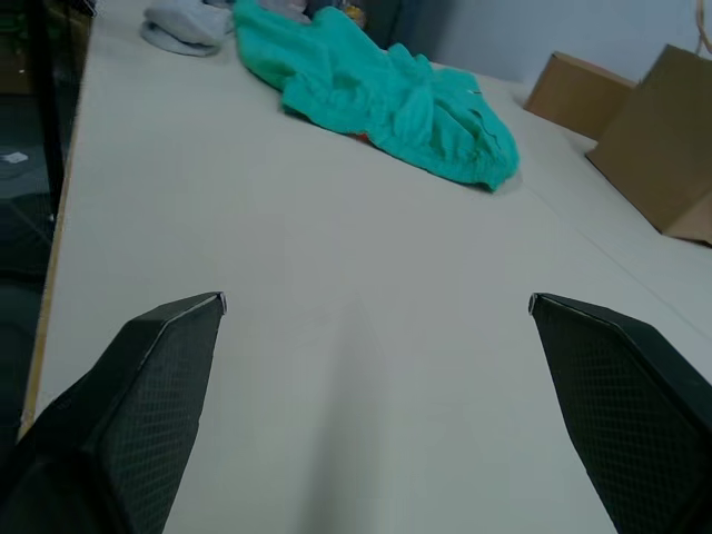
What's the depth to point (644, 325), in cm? 7.3 centimetres.
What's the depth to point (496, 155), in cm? 40.2 centimetres.
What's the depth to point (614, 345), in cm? 7.1 centimetres.
